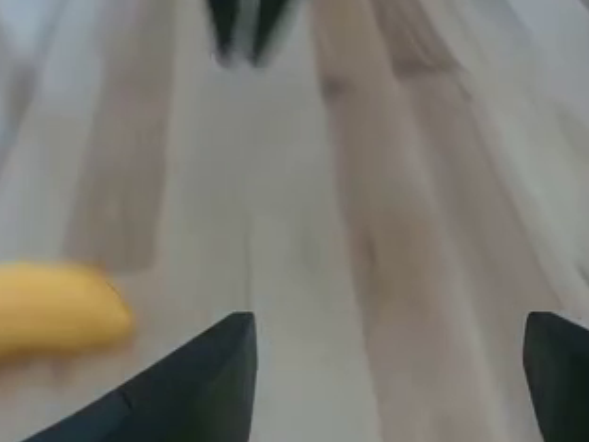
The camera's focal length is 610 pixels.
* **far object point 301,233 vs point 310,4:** point 310,4
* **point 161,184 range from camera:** 31.8 centimetres
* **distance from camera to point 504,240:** 26.1 centimetres
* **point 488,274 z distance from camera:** 25.0 centimetres
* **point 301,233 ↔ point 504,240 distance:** 9.0 centimetres
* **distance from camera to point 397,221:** 27.8 centimetres
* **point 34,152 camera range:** 35.2 centimetres
